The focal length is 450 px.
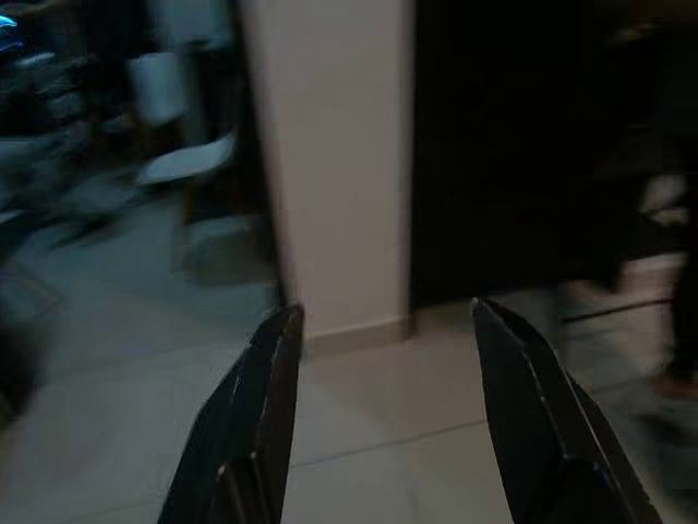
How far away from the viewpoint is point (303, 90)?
2.992 ft

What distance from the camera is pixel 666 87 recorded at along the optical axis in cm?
84.0

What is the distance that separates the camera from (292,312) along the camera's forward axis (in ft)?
0.38

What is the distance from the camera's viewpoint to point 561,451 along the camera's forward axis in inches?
2.60

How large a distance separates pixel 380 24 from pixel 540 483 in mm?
944

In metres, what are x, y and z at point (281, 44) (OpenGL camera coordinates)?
(-0.138, 0.425, -0.865)

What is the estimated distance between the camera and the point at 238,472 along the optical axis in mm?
67

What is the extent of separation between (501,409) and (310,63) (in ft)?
3.01

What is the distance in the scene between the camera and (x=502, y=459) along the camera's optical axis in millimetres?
83

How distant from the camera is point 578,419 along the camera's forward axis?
70mm

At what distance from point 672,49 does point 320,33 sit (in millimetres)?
661

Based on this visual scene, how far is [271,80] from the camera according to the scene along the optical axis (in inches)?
35.29

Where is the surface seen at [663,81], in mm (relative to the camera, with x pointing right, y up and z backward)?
(595, 345, -846)

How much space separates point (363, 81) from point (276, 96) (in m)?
0.18

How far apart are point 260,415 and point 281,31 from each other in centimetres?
92.2

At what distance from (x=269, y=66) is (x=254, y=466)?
0.93 metres

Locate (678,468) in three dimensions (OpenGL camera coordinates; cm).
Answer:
(64.1, -40.6, -87.2)

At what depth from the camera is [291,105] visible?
924 millimetres
